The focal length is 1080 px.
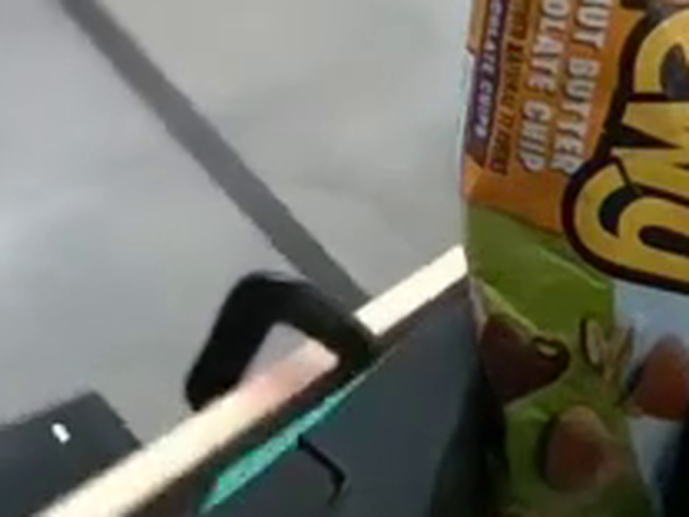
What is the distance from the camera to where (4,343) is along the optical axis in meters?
1.58

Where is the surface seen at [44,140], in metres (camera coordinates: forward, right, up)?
(1.816, -0.481, 0.195)

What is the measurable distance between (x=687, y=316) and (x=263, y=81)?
79.32 inches

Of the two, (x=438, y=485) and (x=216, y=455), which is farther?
(x=216, y=455)

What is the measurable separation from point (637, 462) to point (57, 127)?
72.18 inches

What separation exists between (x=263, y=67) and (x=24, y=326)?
0.73m

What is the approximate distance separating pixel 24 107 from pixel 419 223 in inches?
27.59

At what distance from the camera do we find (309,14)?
2.23 meters

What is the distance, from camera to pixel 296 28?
86.15 inches

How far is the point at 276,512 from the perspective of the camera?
6.8 cm

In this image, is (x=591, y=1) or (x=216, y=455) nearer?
(x=591, y=1)

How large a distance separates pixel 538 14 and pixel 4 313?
1608 mm

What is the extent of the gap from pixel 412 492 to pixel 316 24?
2203 millimetres

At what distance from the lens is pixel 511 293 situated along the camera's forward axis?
90 mm

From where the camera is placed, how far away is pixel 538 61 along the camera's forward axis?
0.08 meters

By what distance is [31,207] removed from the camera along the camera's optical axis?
1.74 metres

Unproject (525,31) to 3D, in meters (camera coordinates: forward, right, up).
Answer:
(0.084, 0.015, 0.018)

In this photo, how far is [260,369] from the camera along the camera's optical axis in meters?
0.65

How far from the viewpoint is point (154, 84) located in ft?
6.47

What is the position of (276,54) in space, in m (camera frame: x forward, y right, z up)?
(2.122, -0.128, 0.402)
